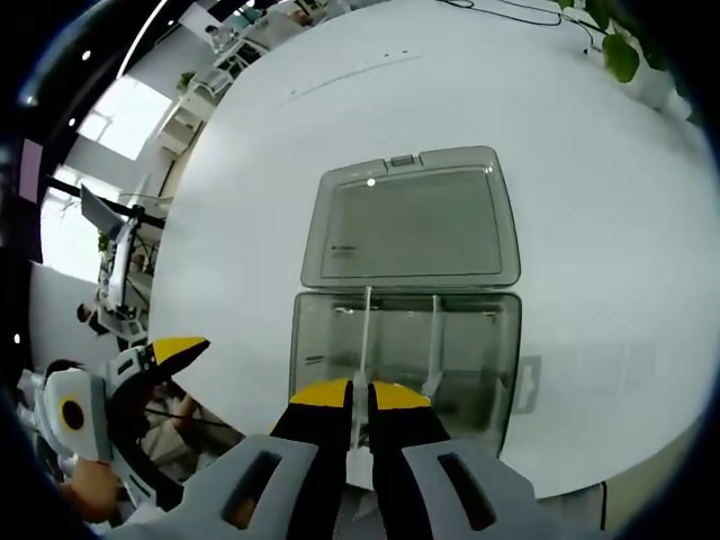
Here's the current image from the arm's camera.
### Do you think point (x=234, y=101) or point (x=196, y=324) is closer to the camera?
(A) point (x=196, y=324)
(B) point (x=234, y=101)
(A)

### Which one is more in the foreground, point (x=167, y=285) or point (x=435, y=255)?
(A) point (x=167, y=285)
(B) point (x=435, y=255)
(B)

### For point (x=248, y=384) and point (x=500, y=358), whose distance to the camera is larger?
(A) point (x=248, y=384)
(B) point (x=500, y=358)
(A)

### In this picture, how far from the camera is point (x=167, y=363)?
(A) 0.019 meters
(B) 0.118 meters
(C) 0.035 meters
(D) 0.064 meters
(B)

### What distance separates point (x=167, y=363) from point (x=248, y=384)?
(A) 0.395 meters
(B) 0.243 meters
(C) 0.150 meters
(C)

